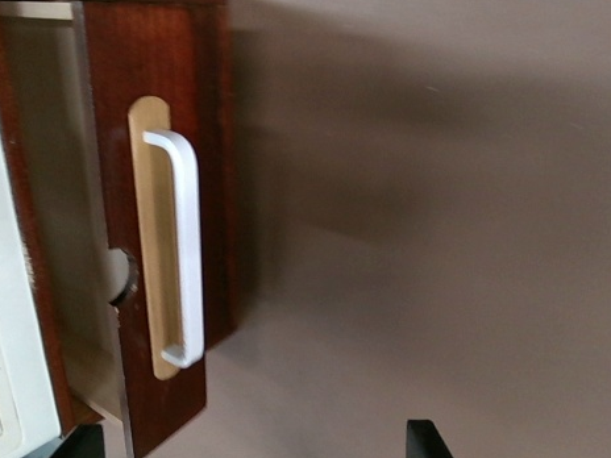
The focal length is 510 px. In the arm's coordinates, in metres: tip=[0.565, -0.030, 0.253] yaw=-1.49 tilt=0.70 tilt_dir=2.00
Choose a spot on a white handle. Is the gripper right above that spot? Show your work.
White handle: pixel (185, 244)
Spot straight below the gripper: (499, 203)
Error right in the picture ~ -0.177 m
Error up in the picture ~ -0.031 m
Picture right, in the arm's axes = (cos(yaw), sin(yaw)) = (cos(-1.49), sin(-1.49)) = (0.081, -0.997)
Picture up, in the arm's axes = (-sin(yaw), cos(yaw)) = (0.997, 0.081)
Move = error right * picture right + error up * picture up = -0.177 * (0.081, -0.997) + (-0.031) * (0.997, 0.081) = (-0.045, 0.174) m
Target = tip + move = (0.565, -0.030) + (-0.045, 0.174) = (0.520, 0.144) m
Length of the move = sqrt((-0.045)**2 + 0.174**2) = 0.180 m
Lined up (within 0.02 m)? 0.180 >= 0.02, so no
